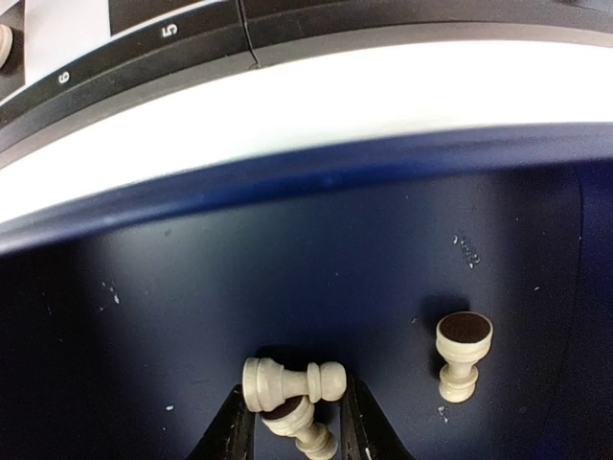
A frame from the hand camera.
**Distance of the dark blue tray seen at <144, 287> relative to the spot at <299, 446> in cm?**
6.9 centimeters

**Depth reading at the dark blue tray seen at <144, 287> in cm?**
8.9 centimeters

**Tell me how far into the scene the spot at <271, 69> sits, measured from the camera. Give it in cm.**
7.3 centimeters

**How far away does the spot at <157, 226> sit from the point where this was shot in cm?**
8.4 centimeters

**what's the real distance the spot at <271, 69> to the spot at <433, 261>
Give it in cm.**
6.4 centimeters

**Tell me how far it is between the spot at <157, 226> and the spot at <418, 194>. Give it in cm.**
6.9 centimeters

